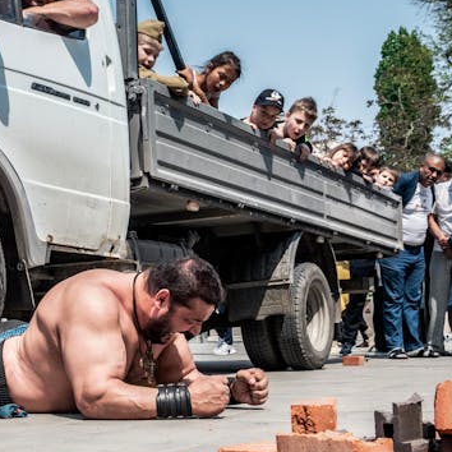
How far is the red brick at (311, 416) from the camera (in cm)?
309.6
